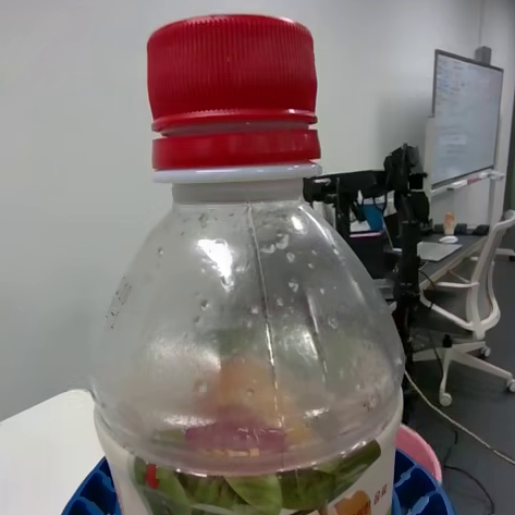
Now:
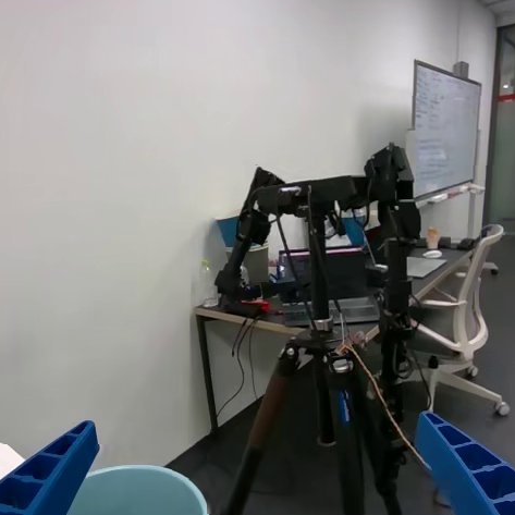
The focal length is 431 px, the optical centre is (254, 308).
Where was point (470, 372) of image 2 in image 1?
[483, 353]
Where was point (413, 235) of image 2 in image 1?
[422, 218]
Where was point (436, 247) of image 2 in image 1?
[452, 233]
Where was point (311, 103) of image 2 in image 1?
[334, 95]
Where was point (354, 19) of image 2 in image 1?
[376, 10]
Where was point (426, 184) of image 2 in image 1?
[445, 170]
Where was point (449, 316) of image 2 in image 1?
[462, 297]
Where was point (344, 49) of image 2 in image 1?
[366, 41]
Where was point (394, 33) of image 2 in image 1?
[416, 22]
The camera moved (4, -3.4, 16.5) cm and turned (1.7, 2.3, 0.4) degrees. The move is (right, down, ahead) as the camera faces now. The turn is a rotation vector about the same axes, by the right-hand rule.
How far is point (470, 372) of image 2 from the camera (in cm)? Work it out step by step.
In image 1: (483, 353)
Lens distortion: small
Corrected for the turn = (483, 353) rotated by (-1.7, -2.3, -0.4) degrees = (462, 363)
Disparity in y = 363 - 372 = -9 px, too small to triangulate
Depth by eye ≈ 250.7 cm
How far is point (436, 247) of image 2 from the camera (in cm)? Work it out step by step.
In image 1: (452, 233)
Lens distortion: small
Corrected for the turn = (452, 233) rotated by (-1.7, -2.3, -0.4) degrees = (430, 246)
Disparity in x = 430 - 436 = -6 px, too small to triangulate
Depth by eye ≈ 252.8 cm
